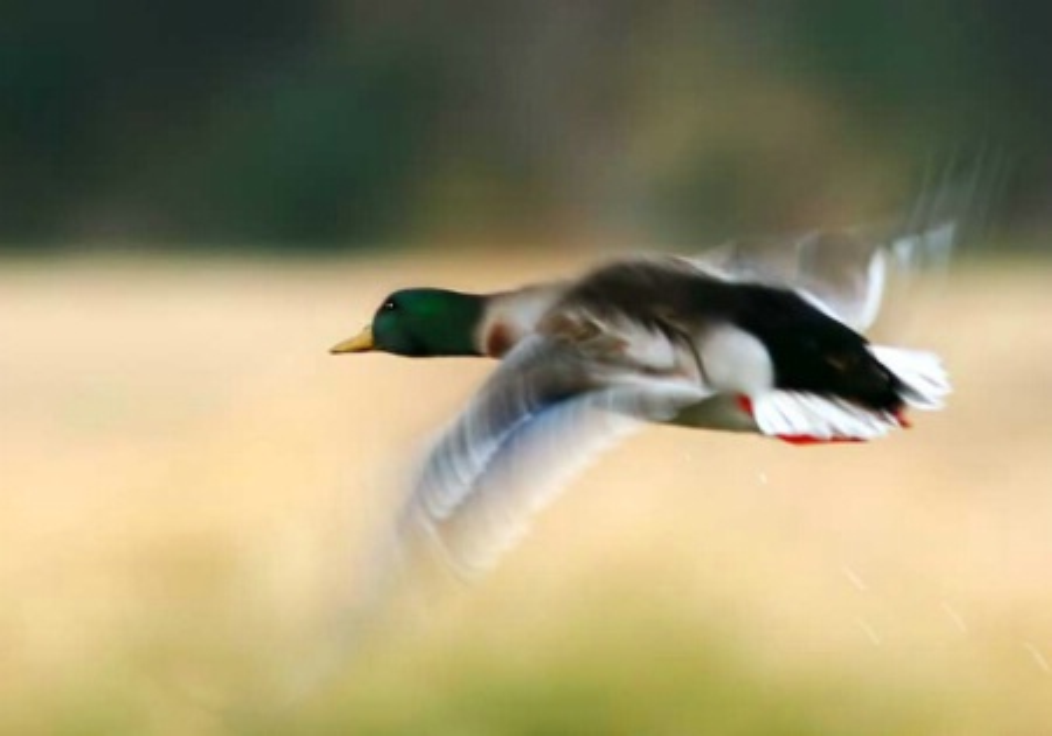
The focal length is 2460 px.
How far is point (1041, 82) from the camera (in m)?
2.127
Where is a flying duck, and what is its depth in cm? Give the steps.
Position in the image: (651, 370)
Edge pixels: (333, 351), (950, 239)
Size in pixels = √((950 - 333)² + (351 - 239)²) = 627 px
True size ≈ 53.0 cm
Distance = focal length · true size / size in pixels = 2460 · 53.0 / 627 = 207.9 cm
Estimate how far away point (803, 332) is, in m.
2.083
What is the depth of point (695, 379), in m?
2.074
